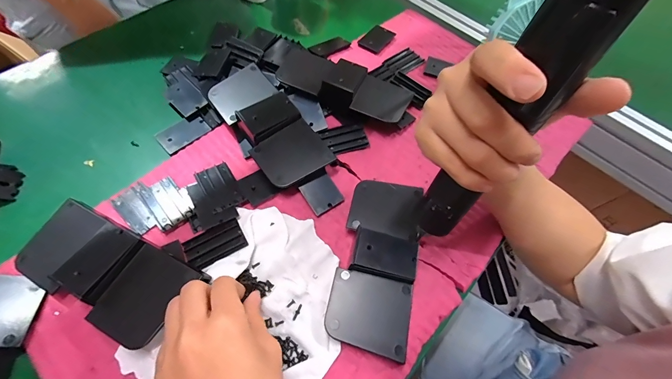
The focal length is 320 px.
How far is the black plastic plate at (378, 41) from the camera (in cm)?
48.5
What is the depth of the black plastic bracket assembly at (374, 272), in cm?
30.3
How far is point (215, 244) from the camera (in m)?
0.305
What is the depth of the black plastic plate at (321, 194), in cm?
34.3
